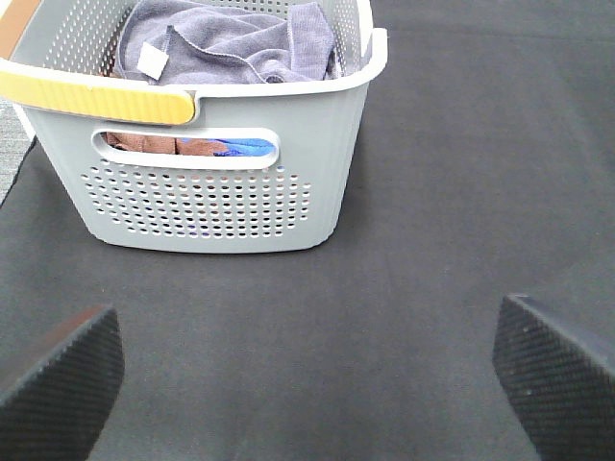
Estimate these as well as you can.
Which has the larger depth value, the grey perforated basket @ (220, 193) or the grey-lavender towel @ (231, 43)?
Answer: grey-lavender towel
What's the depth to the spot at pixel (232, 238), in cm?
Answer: 39.8
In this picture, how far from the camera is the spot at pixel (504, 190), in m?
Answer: 0.491
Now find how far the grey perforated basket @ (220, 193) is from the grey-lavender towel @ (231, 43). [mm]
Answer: 215
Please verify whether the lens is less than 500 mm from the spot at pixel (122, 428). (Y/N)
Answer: Y
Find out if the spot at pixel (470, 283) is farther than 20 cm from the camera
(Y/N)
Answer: Y
